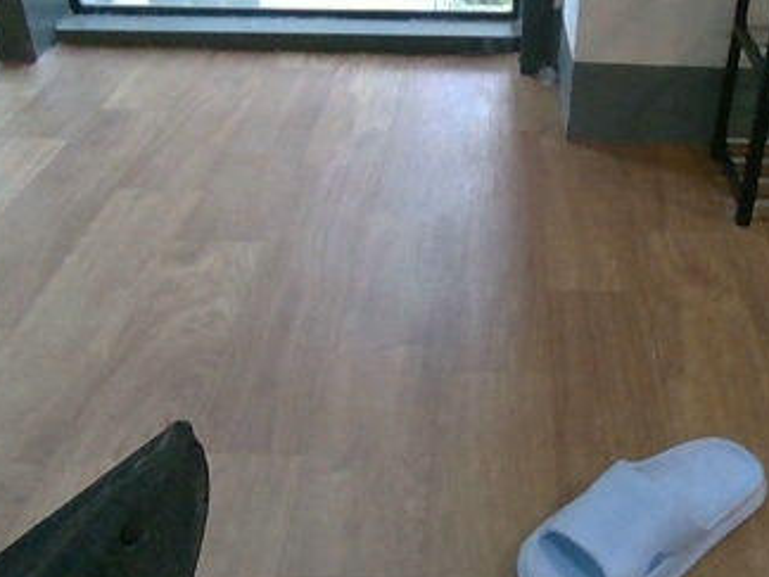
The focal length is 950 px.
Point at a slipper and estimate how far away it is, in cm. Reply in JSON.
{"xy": [611, 552], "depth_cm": 64.4}
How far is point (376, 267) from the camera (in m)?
1.050
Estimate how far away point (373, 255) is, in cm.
107.5
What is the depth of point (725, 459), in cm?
72.5
